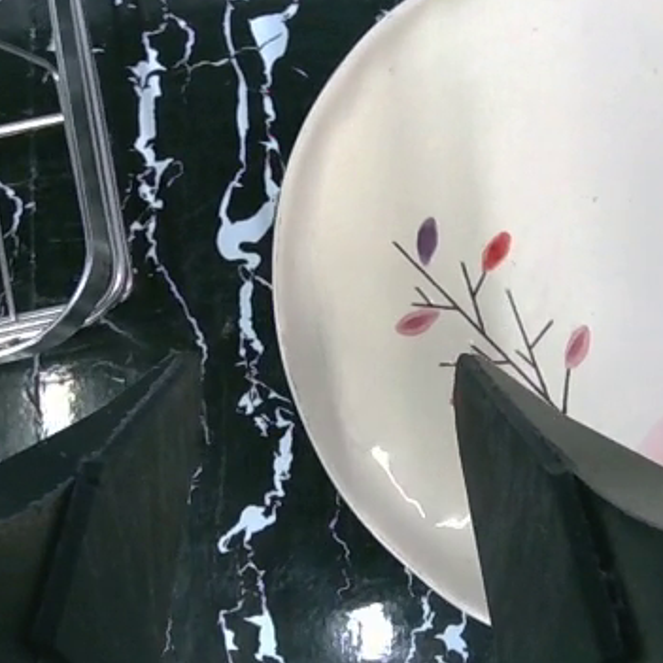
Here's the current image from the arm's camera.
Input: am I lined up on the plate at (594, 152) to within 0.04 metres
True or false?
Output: False.
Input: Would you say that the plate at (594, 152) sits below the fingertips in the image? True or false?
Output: False.
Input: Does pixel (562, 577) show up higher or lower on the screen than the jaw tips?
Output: Lower.
